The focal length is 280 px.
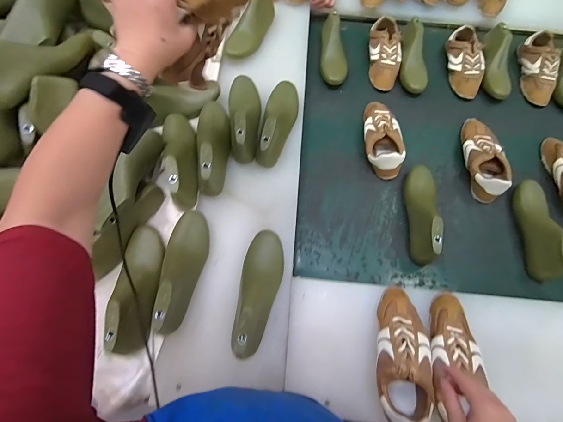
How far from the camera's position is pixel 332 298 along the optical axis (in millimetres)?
580

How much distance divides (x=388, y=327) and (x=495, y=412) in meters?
0.208

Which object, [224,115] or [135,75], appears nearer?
[135,75]

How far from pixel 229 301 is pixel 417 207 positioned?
1.528ft

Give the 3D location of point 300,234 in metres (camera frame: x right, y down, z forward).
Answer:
(0.045, 0.057, 0.680)

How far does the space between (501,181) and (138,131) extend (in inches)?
30.04

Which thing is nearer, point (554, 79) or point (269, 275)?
point (269, 275)

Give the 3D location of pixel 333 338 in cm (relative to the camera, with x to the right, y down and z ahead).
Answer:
(10.3, 25.1, 55.9)

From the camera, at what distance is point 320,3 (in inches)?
34.29

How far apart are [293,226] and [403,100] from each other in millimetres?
522

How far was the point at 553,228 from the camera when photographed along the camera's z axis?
61.9 centimetres

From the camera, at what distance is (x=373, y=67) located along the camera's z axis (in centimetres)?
84.6

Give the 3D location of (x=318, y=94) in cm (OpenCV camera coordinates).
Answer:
(10.4, -33.0, 81.0)

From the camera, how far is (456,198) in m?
0.731

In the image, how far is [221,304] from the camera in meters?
0.581

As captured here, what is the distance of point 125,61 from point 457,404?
57.2 cm

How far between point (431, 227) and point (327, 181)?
0.843 feet

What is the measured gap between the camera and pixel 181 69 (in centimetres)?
42.7

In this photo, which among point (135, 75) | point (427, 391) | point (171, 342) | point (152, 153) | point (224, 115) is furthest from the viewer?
point (224, 115)

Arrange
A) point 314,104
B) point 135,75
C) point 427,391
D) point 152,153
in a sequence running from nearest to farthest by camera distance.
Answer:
point 135,75, point 427,391, point 152,153, point 314,104

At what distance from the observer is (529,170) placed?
796 millimetres

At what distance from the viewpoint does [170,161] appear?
1.901 feet

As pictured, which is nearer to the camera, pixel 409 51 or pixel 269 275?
pixel 269 275
